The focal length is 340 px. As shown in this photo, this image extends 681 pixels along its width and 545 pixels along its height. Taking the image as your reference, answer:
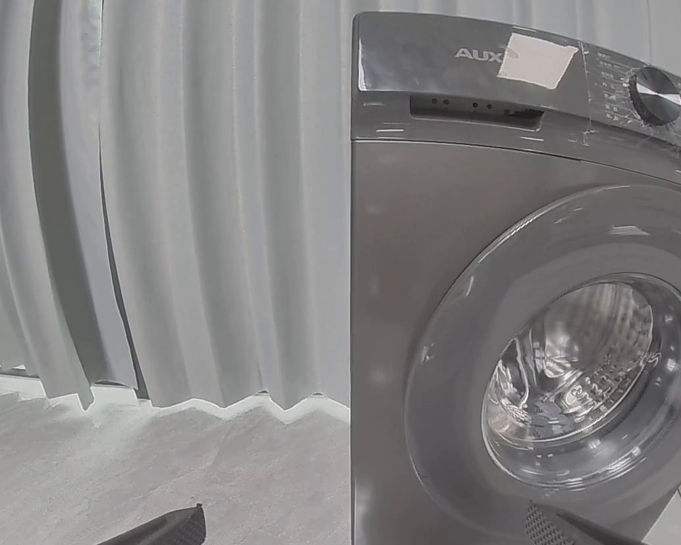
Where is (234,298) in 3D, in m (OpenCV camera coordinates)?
(-0.308, 0.069, 0.980)

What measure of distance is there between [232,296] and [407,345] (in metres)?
0.74

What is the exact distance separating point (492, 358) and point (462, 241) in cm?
12.1

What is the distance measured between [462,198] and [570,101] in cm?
13.9

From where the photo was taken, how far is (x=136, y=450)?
846 mm

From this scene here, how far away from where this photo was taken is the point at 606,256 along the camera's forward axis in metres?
0.29

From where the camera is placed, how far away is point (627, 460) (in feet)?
1.11

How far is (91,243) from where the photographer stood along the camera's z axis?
0.95 metres

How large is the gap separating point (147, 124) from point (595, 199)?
1017 millimetres

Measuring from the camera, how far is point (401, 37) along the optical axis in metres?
0.28

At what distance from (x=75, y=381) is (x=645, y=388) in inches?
57.39

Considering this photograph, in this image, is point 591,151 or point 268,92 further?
point 268,92

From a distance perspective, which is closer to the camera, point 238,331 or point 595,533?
point 595,533

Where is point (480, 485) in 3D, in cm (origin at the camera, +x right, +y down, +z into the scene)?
(17.7, 26.3, 35.6)

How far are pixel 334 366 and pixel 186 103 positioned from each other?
82.8 centimetres

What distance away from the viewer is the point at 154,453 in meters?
0.84

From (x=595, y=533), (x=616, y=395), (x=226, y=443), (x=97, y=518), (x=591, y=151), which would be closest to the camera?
(x=595, y=533)

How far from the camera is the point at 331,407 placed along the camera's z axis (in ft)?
3.50

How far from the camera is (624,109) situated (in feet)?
0.85

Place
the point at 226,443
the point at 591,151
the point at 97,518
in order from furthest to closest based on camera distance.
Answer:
1. the point at 226,443
2. the point at 97,518
3. the point at 591,151

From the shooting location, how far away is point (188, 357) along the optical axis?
3.363 feet

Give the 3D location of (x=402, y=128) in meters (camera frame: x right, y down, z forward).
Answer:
(0.054, -0.130, 0.299)

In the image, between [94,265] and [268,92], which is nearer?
[268,92]
